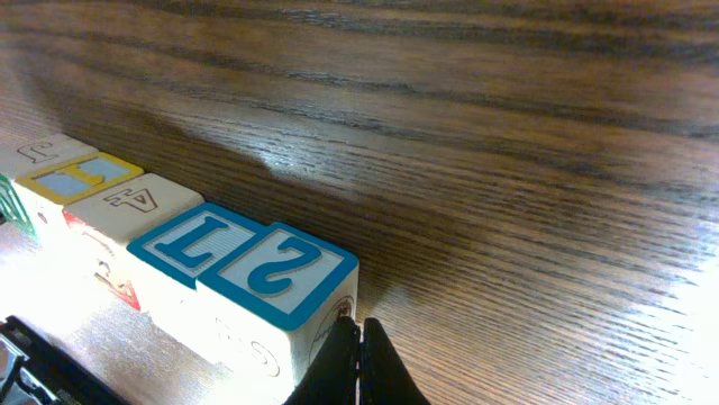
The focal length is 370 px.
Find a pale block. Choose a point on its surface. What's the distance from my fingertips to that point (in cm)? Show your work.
Where the fingertips would meet: at (355, 335), depth ≈ 9.5 cm
Pale block: at (110, 217), depth ≈ 10.8 cm
Forward = object depth - fingertip depth = 10.8 - 9.5 = 1.3 cm
Right of the fingertips ≈ -7.3 cm
Down from the fingertips ≈ -3.0 cm
Distance = sqrt(forward^2 + right^2 + down^2) = sqrt(1.3^2 + (-7.3)^2 + (-3.0)^2) = 8.0 cm
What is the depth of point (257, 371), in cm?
8.9
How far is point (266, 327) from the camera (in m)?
0.077
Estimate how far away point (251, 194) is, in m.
0.110
